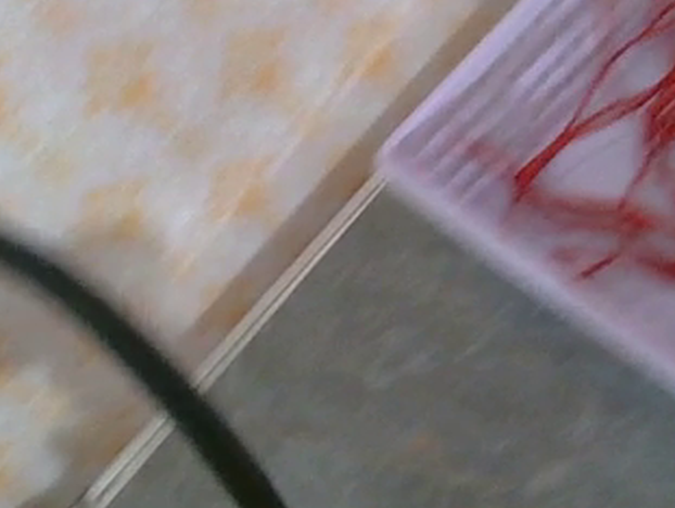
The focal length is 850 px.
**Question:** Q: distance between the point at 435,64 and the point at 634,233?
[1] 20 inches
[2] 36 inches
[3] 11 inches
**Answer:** 3

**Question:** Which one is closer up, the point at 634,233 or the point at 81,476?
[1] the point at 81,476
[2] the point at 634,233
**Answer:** 2

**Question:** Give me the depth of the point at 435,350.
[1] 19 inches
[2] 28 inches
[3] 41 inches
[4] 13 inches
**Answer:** 1

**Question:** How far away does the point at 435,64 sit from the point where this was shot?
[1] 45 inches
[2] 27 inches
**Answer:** 2

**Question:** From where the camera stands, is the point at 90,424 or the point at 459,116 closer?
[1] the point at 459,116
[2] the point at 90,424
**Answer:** 1

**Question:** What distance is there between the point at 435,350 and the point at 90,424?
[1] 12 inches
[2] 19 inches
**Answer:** 1

